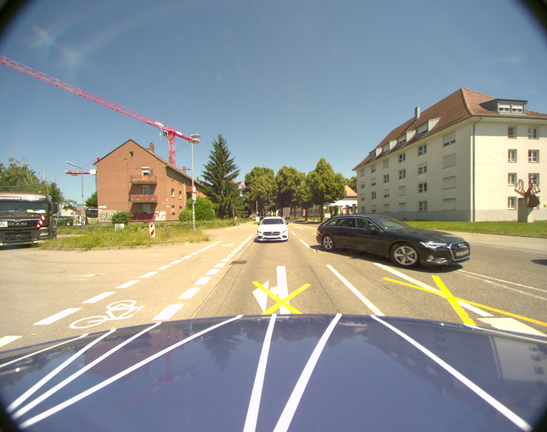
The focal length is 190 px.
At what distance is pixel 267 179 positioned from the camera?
179ft

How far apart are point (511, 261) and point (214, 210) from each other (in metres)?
35.0

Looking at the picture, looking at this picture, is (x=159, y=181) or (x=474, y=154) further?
(x=159, y=181)

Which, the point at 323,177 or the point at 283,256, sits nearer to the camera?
the point at 283,256

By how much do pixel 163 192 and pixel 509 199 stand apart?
4366 centimetres

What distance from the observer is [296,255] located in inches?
300

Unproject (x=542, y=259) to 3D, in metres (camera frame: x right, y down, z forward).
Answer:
(9.16, 1.43, 6.57)

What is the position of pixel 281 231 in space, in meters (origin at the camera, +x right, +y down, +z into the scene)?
(0.38, 0.76, 10.65)

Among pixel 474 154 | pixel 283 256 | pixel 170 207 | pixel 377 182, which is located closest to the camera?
pixel 283 256

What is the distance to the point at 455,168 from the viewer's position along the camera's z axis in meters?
23.1

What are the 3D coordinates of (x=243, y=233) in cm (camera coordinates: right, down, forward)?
(-266, 133, 1643)

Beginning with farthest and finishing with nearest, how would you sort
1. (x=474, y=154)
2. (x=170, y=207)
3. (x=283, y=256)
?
(x=170, y=207), (x=474, y=154), (x=283, y=256)

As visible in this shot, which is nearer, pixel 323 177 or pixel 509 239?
pixel 509 239

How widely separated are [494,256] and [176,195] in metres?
36.2

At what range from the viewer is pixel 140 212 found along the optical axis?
28.2m

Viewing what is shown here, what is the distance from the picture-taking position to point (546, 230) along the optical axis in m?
13.3

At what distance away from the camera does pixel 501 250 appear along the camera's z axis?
27.2 feet

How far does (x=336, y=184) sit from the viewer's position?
98.3ft

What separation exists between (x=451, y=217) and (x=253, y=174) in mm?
51529

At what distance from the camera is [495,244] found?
977cm

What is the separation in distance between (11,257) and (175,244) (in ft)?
24.2

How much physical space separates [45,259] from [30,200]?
5527 mm

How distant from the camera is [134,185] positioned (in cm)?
2805
